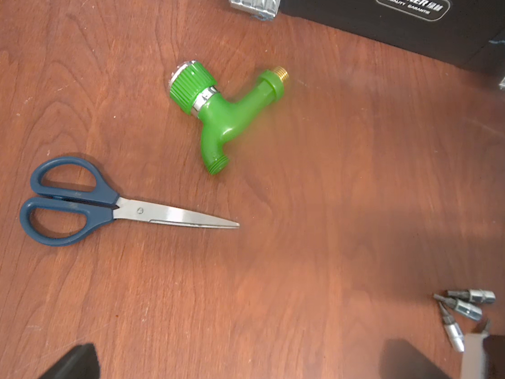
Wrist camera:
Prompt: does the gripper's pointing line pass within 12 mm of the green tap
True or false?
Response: False

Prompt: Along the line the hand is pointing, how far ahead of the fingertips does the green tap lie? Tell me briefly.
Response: Around 185 mm forward.

